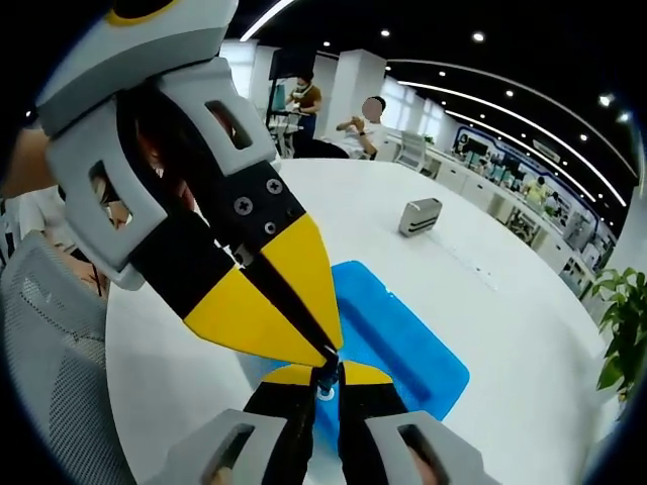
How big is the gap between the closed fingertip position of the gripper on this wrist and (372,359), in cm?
8.6

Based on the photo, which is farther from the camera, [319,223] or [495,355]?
[319,223]

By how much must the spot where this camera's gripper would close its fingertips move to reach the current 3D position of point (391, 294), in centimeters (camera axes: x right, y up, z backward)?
(5.7, 2.6, -6.7)

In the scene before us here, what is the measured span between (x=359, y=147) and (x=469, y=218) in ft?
5.078

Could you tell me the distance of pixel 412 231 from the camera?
387 millimetres

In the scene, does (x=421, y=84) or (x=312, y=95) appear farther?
(x=421, y=84)

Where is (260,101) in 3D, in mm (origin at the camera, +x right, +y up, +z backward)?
(-1191, 2792, -2979)

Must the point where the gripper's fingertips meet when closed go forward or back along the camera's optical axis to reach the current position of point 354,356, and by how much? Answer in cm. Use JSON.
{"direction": "forward", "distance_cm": 6.5}

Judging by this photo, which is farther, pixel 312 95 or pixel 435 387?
pixel 312 95

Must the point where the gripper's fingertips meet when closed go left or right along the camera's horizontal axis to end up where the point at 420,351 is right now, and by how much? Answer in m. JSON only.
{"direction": "right", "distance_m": 0.082}

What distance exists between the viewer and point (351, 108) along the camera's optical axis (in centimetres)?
281.3

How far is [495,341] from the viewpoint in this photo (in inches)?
8.72

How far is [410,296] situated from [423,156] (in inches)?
94.95

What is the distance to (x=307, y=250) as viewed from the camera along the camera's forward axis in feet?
0.208

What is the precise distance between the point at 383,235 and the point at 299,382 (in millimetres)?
339

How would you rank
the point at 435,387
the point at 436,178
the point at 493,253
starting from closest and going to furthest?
1. the point at 435,387
2. the point at 493,253
3. the point at 436,178

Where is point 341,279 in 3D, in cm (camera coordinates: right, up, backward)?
(1.6, -2.4, -22.6)

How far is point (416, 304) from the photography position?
0.261 metres

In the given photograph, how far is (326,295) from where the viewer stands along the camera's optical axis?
0.067 metres

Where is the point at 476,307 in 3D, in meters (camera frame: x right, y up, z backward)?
(0.236, -0.081, -0.270)

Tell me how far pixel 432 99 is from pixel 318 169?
5.496 metres

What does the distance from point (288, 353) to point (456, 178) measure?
8.429 feet

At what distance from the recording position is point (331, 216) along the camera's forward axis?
15.96 inches

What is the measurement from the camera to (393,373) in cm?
17.9

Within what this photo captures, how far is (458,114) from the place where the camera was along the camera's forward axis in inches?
151.35

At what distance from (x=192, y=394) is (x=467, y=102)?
18.276ft

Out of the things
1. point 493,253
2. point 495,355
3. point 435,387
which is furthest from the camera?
point 493,253
